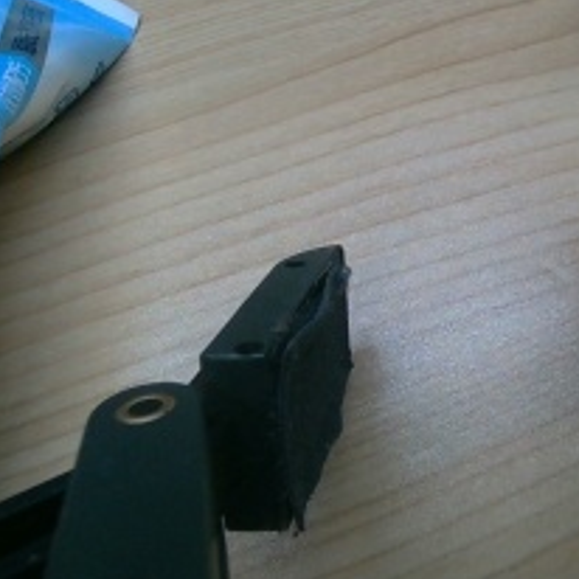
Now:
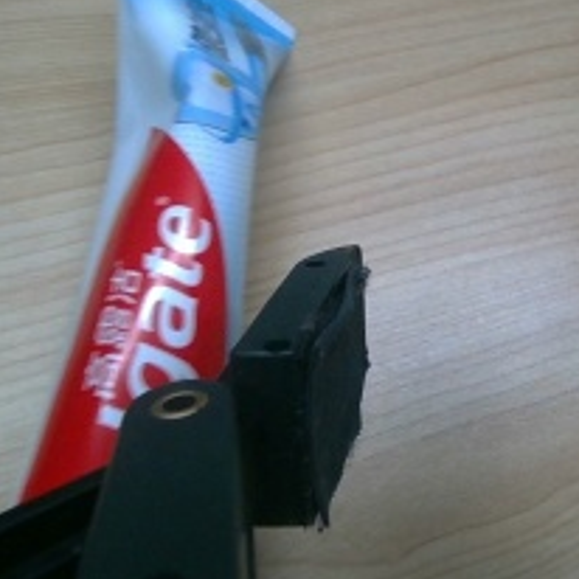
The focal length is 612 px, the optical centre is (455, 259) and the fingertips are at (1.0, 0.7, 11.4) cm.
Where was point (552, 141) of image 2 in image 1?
[493, 146]
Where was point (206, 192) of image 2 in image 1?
out of view
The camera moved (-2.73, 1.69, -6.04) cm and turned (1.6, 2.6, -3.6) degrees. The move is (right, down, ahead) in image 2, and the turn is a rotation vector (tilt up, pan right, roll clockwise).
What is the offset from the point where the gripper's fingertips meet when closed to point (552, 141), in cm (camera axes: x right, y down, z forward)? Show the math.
In image 1: (493, 146)
Lens distortion: small
Corrected for the turn = (493, 146) rotated by (-1.6, -2.6, 3.6) degrees = (472, 166)
Parallax in x = 472 − 552 = -80 px
Pixels from centre = 472 − 455 = 17 px
Depth = (focal length × move right − pixels from centre × move ahead) / parallax = (612 × (-2.73) − 17 × (-6.04)) / (-80) = (-1670.76 − (-102.68)) / (-80) = -1568.08 / (-80) = 19.6 cm
Right of the camera = (x − centre x) × depth / focal length = (552 − 455) × 19.6 / 612 = 3.1 cm
Down from the camera = (y − centre y) × depth / focal length = (141 − 259) × 19.6 / 612 = -3.8 cm
Offset = (right, down, depth) − fingertips = (3.1, -3.8, 19.6) − (1.0, 0.7, 11.4) = (2.1, -4.5, 8.2) cm
Is that point where the fingertips would close? no
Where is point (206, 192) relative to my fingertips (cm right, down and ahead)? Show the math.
In image 1: out of view, so can't triangulate
Depth ≈ 12.7 cm
Right of the camera = (x − centre x) × depth / focal length = (206 − 455) × 12.7 / 612 = -5.2 cm
Down from the camera = (y − centre y) × depth / focal length = (192 − 259) × 12.7 / 612 = -1.4 cm
Offset = (right, down, depth) − fingertips = (-5.2, -1.4, 12.7) − (1.0, 0.7, 11.4) = (-6.2, -2.1, 1.3) cm
Is that point where the fingertips would close? no
